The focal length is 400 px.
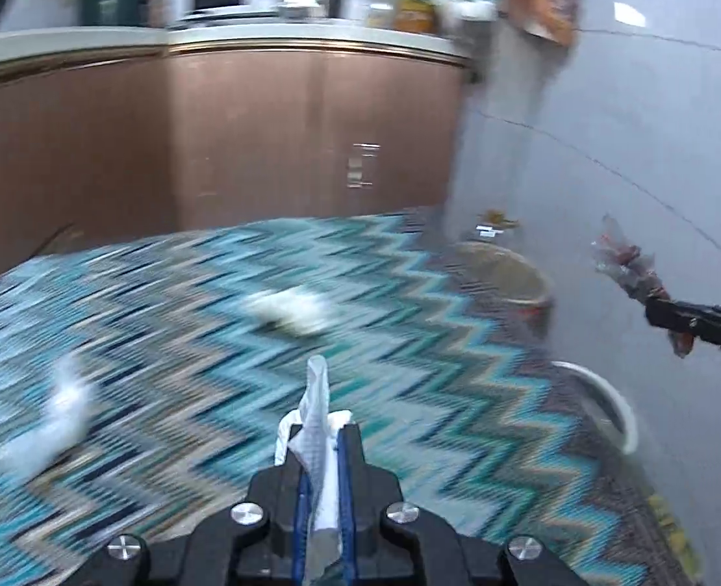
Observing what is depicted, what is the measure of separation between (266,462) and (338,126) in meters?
1.114

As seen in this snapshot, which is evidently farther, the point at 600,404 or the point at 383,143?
the point at 383,143

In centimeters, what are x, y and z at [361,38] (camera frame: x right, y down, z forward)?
(1.9, -75.2, 100.5)

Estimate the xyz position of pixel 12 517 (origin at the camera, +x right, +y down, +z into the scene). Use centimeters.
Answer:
(-22.3, 14.0, 15.1)

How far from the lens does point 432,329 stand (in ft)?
1.231

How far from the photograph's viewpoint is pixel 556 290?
0.879m

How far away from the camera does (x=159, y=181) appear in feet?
3.467

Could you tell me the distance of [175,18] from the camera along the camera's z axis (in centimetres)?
123.8

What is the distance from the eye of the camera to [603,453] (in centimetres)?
26.1

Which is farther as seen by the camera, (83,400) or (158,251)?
(158,251)

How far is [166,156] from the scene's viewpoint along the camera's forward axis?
3.555 ft

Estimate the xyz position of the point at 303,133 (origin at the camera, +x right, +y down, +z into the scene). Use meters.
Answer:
(-0.169, -0.497, 1.160)

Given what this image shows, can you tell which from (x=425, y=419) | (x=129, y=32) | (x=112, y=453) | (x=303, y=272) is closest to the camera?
(x=112, y=453)

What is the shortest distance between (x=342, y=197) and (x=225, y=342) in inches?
40.68

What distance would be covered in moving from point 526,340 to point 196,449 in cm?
31.3

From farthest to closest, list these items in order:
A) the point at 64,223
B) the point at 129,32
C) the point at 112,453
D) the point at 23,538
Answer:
the point at 129,32 → the point at 64,223 → the point at 112,453 → the point at 23,538

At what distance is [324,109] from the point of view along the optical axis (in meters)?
1.123

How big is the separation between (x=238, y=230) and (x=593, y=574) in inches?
20.16

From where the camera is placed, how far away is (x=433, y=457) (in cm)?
25.4

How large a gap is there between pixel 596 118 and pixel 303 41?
81.5 cm

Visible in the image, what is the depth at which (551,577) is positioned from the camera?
0.163 ft

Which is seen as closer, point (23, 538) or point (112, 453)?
point (23, 538)

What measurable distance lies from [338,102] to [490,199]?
0.535 meters
